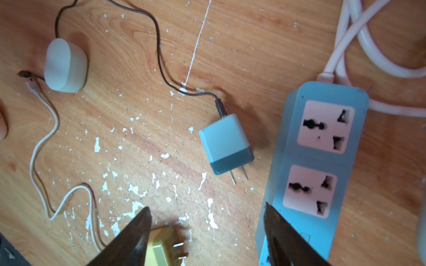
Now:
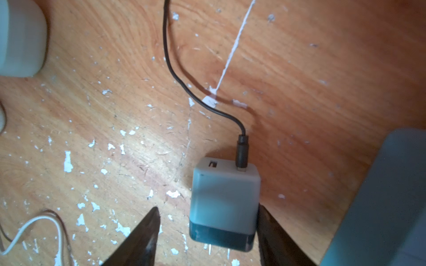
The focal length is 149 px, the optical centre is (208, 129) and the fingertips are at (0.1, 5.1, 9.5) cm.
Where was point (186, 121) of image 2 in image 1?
[169, 105]
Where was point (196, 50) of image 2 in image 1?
[172, 62]
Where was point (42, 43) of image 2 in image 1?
[84, 71]
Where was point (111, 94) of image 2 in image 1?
[124, 95]
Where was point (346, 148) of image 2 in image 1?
[265, 107]
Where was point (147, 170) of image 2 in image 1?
[148, 142]
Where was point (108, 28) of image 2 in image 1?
[122, 57]
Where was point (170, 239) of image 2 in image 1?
[164, 190]
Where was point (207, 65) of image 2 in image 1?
[179, 70]
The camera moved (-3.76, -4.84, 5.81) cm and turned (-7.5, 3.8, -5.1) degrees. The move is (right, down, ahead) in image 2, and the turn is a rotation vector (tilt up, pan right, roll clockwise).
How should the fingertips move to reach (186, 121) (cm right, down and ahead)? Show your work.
Same point in image 1: (169, 105)
Lens distortion: small
With the camera's turn undone = (169, 105) rotated by (7.5, -3.8, 5.1) degrees = (160, 80)
Shift in y = 80 − 121 = -41 px
Pixels from centre = 80 − 129 = -49 px
Depth = (focal length × move down − pixels from centre × move ahead) ÷ shift = (149 × (-4.84) − (-49) × 5.81) ÷ (-41) = (-721.16 − (-284.69)) ÷ (-41) = -436.47 ÷ (-41) = 10.6 cm
Right of the camera = (x − centre x) × depth ÷ focal length = (186 − 208) × 10.6 ÷ 149 = -1.6 cm
Down from the camera = (y − centre y) × depth ÷ focal length = (121 − 129) × 10.6 ÷ 149 = -0.6 cm
From the fingertips = (right, down, depth) − fingertips = (-1.6, -0.6, 10.6) − (0.1, 5.1, 9.5) = (-1.7, -5.7, 1.1) cm
Would the fingertips close on that exact spot? no
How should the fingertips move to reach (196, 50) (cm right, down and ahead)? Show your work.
Same point in image 1: (172, 62)
Lens distortion: small
With the camera's turn undone = (172, 62) rotated by (7.5, -3.8, 5.1) degrees = (166, 32)
Shift in x = 166 − 196 = -30 px
Pixels from centre = 166 − 208 = -42 px
Depth = (focal length × move right − pixels from centre × move ahead) ÷ shift = (149 × (-3.76) − (-42) × 5.81) ÷ (-30) = (-560.24 − (-244.02)) ÷ (-30) = -316.22 ÷ (-30) = 10.5 cm
Right of the camera ≈ -0.9 cm
Down from the camera ≈ -5.2 cm
From the fingertips = (right, down, depth) − fingertips = (-0.9, -5.2, 10.5) − (0.1, 5.1, 9.5) = (-1.0, -10.3, 1.0) cm
Would the fingertips close on that exact spot? no
